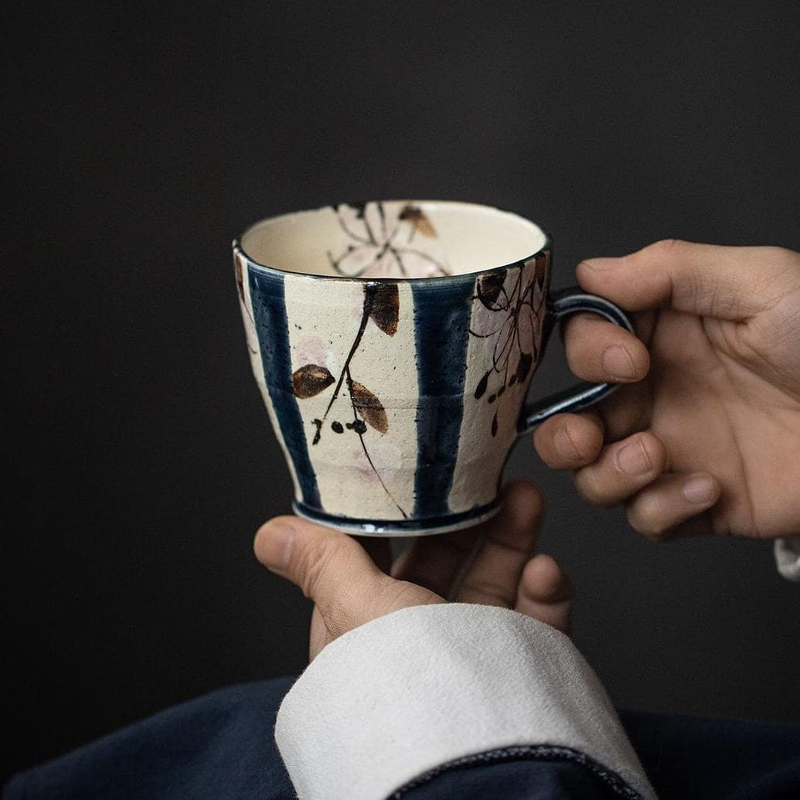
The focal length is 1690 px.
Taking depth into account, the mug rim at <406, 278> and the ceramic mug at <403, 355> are 0.021 meters apart.
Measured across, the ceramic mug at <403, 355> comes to 0.094 meters.
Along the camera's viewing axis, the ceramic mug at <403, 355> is 0.454 meters out.
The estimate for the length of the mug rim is 0.086 meters.
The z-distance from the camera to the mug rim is 0.459 meters.
